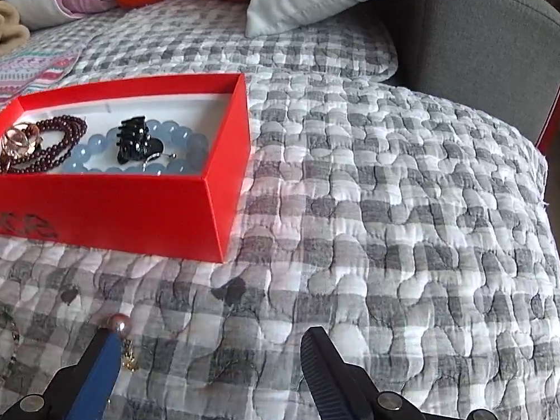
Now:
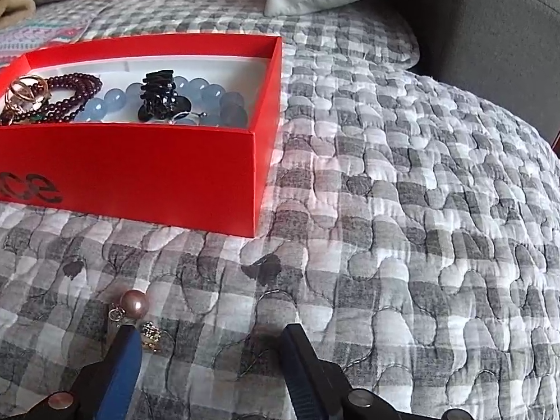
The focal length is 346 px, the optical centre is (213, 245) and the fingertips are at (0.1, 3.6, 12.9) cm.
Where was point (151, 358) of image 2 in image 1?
[134, 371]
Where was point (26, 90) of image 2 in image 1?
[20, 134]
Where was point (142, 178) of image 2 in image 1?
[123, 216]
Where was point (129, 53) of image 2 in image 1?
[110, 95]
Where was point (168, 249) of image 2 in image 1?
[149, 276]
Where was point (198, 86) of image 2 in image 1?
[168, 129]
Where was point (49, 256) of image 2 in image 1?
[49, 285]
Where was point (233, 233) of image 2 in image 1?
[204, 259]
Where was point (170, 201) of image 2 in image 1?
[149, 234]
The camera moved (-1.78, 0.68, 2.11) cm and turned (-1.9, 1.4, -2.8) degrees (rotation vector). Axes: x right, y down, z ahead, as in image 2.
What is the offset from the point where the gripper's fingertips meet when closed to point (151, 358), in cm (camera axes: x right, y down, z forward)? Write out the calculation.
In image 1: (134, 371)
Lens distortion: too large to triangulate
Estimated depth ≈ 12.5 cm
Right of the camera ≈ -2.3 cm
Down from the camera ≈ 4.3 cm
Offset = (right, down, depth) - fingertips = (-2.3, 4.3, 12.5) - (0.1, 3.6, 12.9) = (-2.4, 0.7, -0.4) cm
If I closed now, would that point be between the fingertips? maybe
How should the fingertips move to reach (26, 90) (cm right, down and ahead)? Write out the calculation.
In image 1: (20, 134)
Lens distortion: too large to triangulate
Estimated depth ≈ 18.1 cm
Right of the camera ≈ -11.9 cm
Down from the camera ≈ -9.9 cm
Offset = (right, down, depth) - fingertips = (-11.9, -9.9, 18.1) - (0.1, 3.6, 12.9) = (-12.0, -13.5, 5.2) cm
If I closed now, would that point be between the fingertips? no
